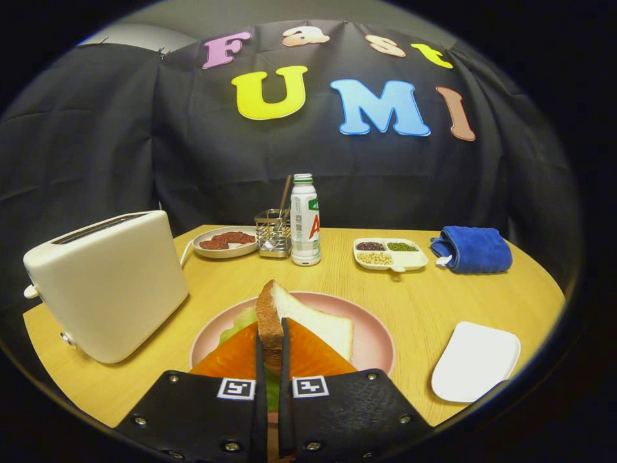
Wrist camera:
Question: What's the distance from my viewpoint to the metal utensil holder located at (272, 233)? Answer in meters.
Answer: It's roughly 0.476 m from the lens.

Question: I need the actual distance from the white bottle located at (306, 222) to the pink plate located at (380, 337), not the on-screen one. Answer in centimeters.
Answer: Straight line: 27.4 cm.

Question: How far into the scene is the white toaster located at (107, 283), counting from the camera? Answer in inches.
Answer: It's 5.5 in away.

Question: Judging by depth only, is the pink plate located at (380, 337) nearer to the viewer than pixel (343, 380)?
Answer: no

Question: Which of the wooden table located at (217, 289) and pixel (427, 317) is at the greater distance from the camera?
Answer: the wooden table located at (217, 289)

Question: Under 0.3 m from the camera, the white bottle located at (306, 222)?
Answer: no

